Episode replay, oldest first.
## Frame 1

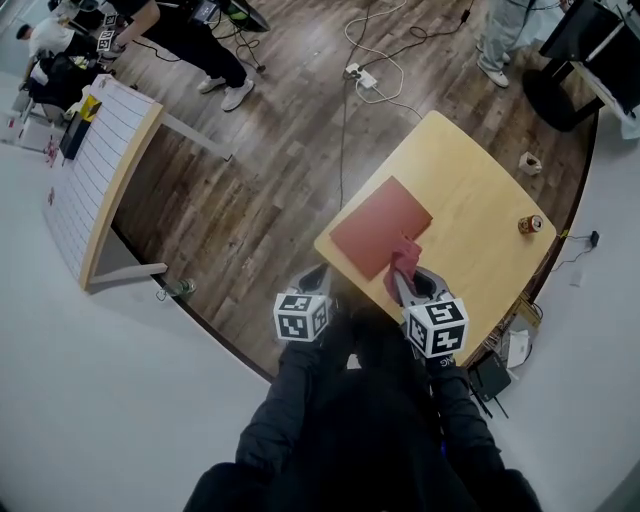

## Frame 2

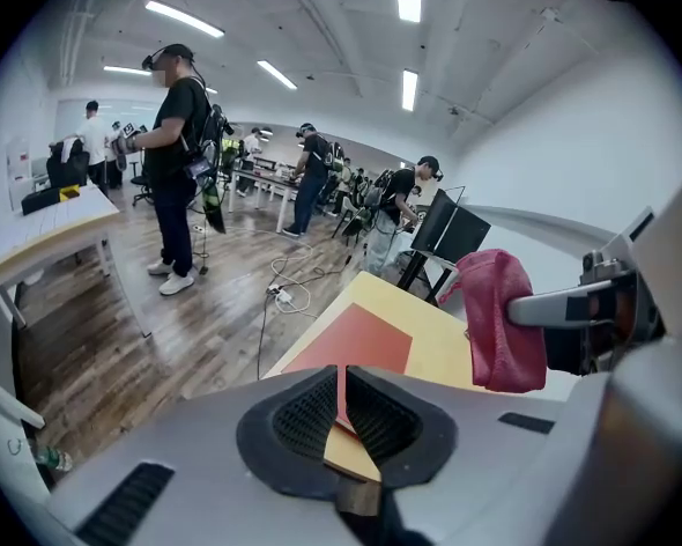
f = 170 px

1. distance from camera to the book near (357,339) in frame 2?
The camera is 0.34 m from the book near (357,339) in frame 2.
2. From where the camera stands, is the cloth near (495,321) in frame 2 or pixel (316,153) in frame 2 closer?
The cloth near (495,321) in frame 2 is in front.
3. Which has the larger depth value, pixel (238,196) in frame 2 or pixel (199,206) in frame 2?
Pixel (238,196) in frame 2 is the farther one.
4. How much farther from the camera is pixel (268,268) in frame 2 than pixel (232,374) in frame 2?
Depth difference is 0.93 m.
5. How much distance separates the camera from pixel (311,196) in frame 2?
Its depth is about 2.36 m.
